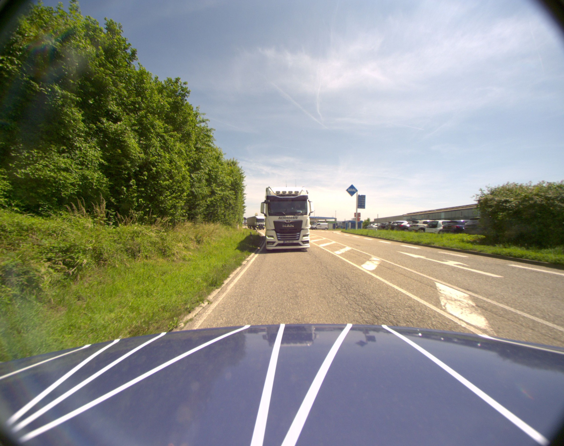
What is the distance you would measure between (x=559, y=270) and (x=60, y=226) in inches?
575

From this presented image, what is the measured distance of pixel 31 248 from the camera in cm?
414

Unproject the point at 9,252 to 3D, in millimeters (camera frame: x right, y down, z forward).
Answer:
(-5241, 521, 3785)

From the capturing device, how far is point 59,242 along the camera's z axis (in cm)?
452

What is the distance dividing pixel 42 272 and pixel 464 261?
1278 centimetres

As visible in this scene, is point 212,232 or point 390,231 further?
point 390,231

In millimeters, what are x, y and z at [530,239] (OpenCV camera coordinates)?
(10965, 610, 8789)

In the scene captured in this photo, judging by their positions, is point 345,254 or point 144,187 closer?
point 144,187

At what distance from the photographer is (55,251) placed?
4.11 meters

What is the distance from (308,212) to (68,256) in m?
10.2

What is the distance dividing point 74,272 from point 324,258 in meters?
8.36

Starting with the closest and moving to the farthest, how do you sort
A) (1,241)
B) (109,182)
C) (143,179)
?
1. (1,241)
2. (109,182)
3. (143,179)

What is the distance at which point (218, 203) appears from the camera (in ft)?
57.6

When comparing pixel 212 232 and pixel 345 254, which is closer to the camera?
pixel 345 254

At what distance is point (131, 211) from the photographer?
23.7ft

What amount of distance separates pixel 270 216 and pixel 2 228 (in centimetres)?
830

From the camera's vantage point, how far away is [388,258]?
924cm

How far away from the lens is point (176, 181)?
8897mm

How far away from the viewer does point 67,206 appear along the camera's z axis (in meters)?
5.87

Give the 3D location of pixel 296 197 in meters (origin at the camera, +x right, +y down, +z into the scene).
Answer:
(0.80, -1.72, 12.14)

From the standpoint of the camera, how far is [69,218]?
5.79 metres

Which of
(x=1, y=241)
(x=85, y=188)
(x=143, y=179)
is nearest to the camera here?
(x=1, y=241)

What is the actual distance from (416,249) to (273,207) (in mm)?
9260
